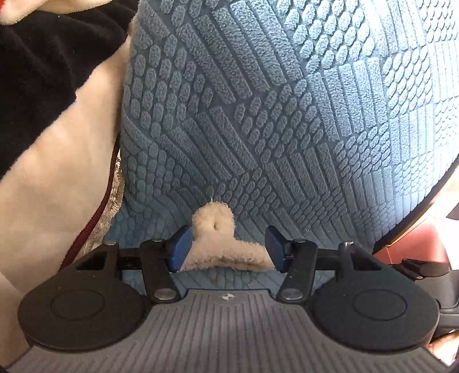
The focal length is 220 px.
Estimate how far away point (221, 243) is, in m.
0.174
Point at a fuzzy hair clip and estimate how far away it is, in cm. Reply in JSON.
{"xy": [221, 250], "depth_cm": 17.2}
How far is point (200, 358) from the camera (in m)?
0.037
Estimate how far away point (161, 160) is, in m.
0.165
